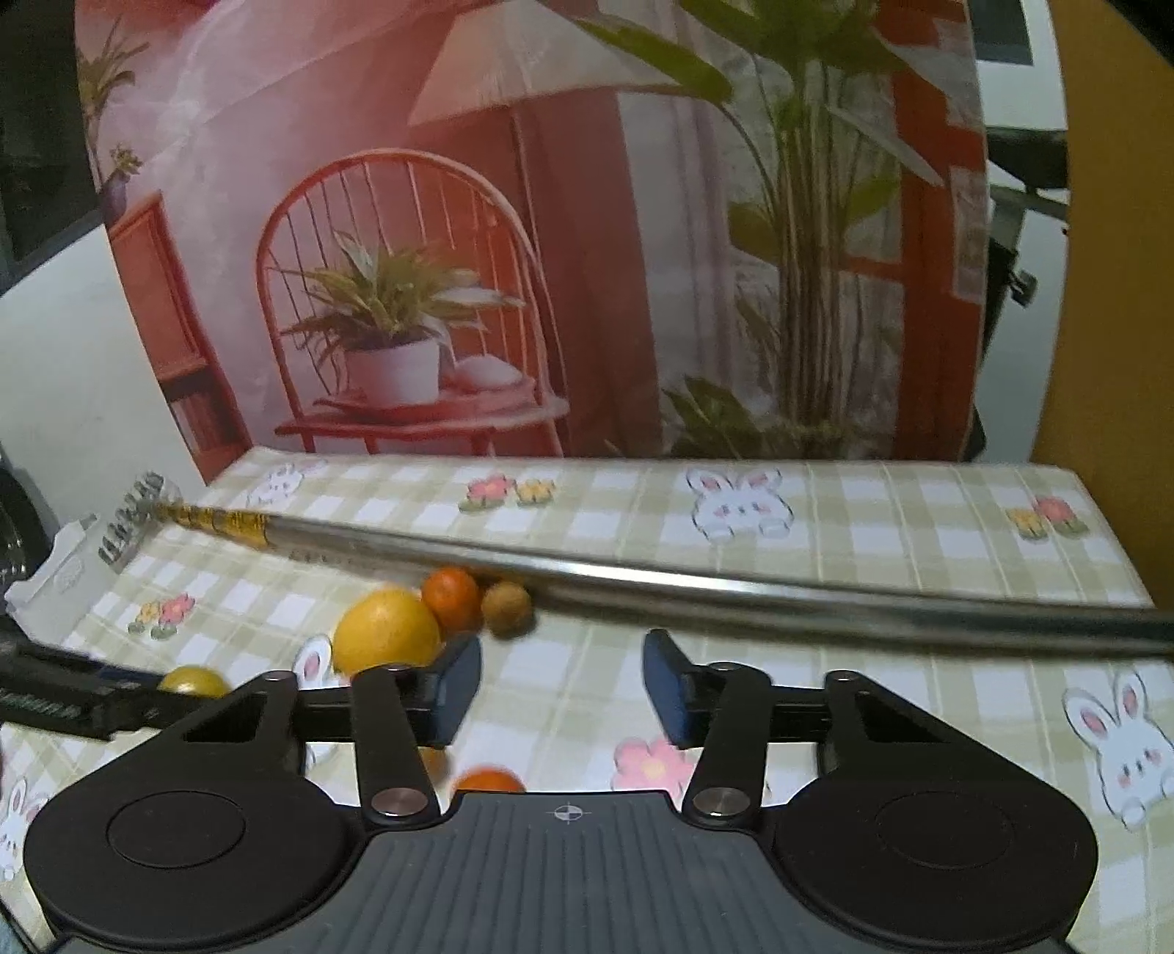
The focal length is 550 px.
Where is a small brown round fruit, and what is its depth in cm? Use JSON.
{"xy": [507, 607], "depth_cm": 31.7}
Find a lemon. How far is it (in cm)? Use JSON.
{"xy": [385, 627], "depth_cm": 28.2}
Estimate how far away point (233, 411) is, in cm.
78.3
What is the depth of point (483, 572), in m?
0.342
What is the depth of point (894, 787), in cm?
5.4
